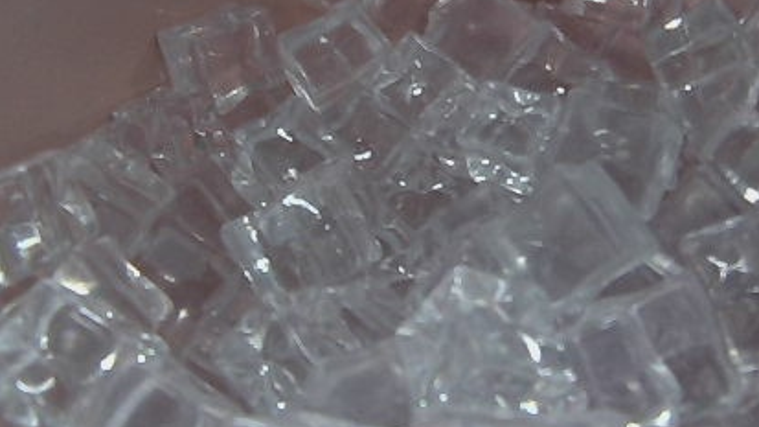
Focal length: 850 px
the ice @ (329, 52) width estimate - 2.6 centimetres
range to the ice @ (329, 52) - 21.4 centimetres
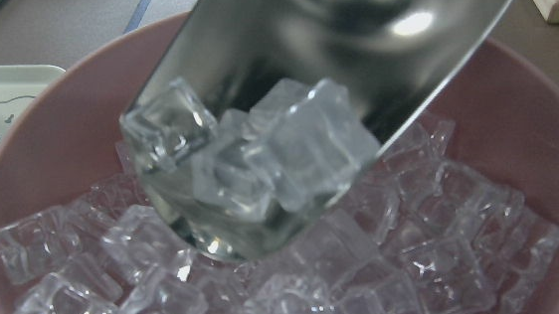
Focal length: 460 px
range to the ice @ (167, 129) - 14.2 centimetres
